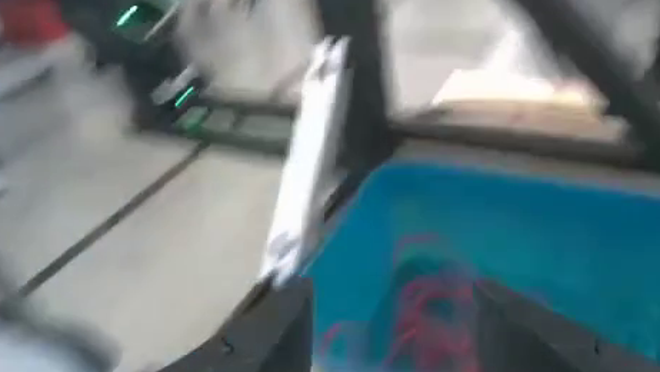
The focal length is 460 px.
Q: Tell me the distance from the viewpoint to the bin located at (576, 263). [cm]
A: Its depth is about 22.9 centimeters.
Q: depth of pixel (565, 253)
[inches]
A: Approximately 9.0 inches.
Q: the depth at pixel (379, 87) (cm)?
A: Somewhere near 30.7 centimeters.
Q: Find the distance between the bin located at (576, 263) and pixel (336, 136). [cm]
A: roughly 16.1 centimeters
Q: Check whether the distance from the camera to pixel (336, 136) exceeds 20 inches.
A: Nope
